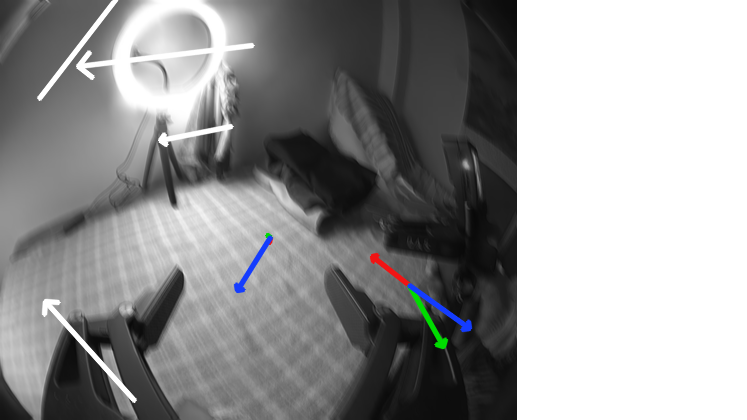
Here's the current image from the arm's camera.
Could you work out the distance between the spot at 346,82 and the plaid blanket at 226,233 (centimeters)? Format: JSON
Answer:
{"answer_cm": 70.8}
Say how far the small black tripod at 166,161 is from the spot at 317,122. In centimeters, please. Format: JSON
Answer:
{"answer_cm": 58.5}
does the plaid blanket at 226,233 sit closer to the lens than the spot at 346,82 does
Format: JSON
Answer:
{"answer": true}
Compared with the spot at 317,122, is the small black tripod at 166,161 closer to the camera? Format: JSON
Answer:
{"answer": true}
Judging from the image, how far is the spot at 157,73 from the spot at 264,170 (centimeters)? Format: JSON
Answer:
{"answer_cm": 33.4}
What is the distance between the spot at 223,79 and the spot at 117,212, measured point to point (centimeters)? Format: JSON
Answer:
{"answer_cm": 36.4}
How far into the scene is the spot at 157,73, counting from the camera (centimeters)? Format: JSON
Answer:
{"answer_cm": 27.6}
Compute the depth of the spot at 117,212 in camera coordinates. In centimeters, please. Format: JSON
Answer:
{"answer_cm": 35.8}
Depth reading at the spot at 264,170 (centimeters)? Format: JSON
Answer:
{"answer_cm": 47.9}
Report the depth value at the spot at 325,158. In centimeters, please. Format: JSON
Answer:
{"answer_cm": 43.6}
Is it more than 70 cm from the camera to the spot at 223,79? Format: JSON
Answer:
{"answer": false}
